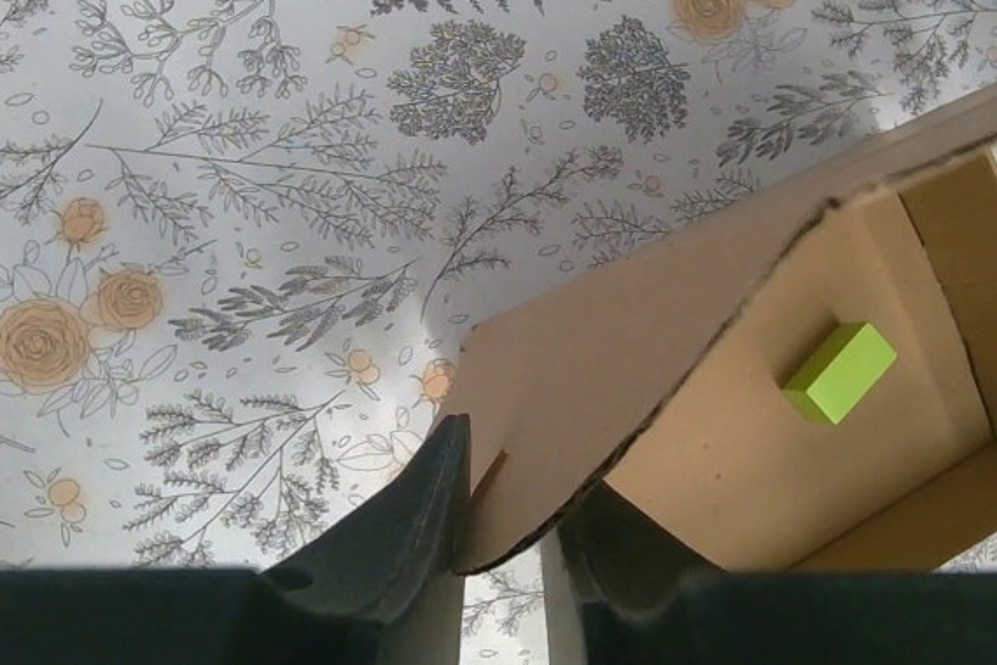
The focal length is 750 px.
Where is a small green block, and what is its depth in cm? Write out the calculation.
Position in the image: (845, 366)
Edge pixels: (802, 414), (879, 330)
Size in the image = √((879 - 802)² + (414 - 330)²) = 114 px
Real size ≈ 5.6 cm
Depth = focal length · real size / size in the image = 750 · 5.6 / 114 = 36.8 cm
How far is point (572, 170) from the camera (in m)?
0.37
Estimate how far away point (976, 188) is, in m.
0.36
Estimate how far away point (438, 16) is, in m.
0.36
